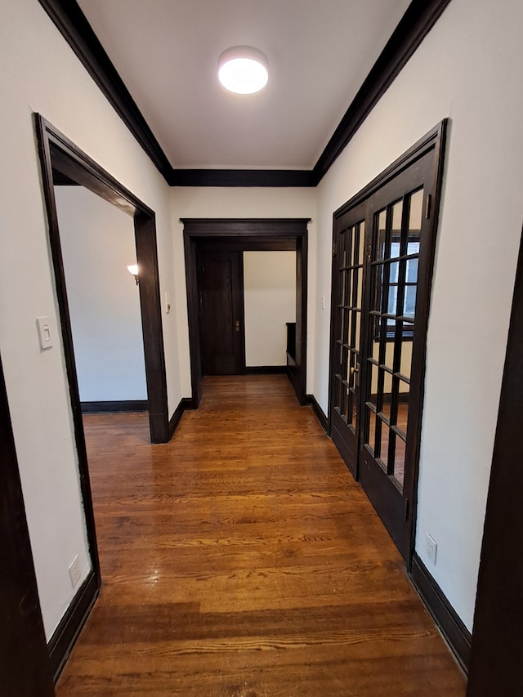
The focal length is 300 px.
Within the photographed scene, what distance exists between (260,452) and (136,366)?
6.10 ft

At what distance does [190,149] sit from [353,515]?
3.19 m

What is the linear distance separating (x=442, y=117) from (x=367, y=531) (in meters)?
2.14

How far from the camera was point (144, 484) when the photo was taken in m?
2.34

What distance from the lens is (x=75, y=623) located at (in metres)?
1.30

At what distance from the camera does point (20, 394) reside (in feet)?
3.44

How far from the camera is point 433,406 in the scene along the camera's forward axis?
53.6 inches

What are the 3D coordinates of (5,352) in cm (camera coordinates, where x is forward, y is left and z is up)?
(98, 83, -1)

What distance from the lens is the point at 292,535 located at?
5.96 feet

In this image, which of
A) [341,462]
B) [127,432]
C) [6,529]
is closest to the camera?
[6,529]

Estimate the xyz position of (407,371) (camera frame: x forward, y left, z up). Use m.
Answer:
(3.29, -1.58, -0.25)

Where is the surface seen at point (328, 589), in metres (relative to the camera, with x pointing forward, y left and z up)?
(1.49, -0.33, -1.18)

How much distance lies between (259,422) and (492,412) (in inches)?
101

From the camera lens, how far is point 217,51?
160 cm

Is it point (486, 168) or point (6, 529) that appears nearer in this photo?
point (6, 529)

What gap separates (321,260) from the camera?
322 cm

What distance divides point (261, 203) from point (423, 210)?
2.26m

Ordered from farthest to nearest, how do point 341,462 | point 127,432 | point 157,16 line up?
point 127,432, point 341,462, point 157,16

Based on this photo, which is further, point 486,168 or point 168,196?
point 168,196

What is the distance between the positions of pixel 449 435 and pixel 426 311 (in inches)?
21.3

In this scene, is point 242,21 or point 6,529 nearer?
point 6,529

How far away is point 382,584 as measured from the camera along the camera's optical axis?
1.51 meters

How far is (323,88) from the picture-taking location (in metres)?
1.91
